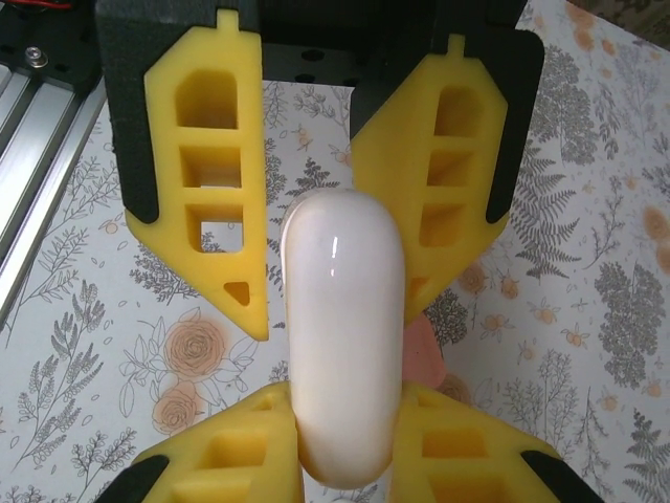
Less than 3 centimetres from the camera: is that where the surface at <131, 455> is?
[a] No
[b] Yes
a
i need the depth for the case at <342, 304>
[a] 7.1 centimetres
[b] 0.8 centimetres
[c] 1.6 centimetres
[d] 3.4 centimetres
a
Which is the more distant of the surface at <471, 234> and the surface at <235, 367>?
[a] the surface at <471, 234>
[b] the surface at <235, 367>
b
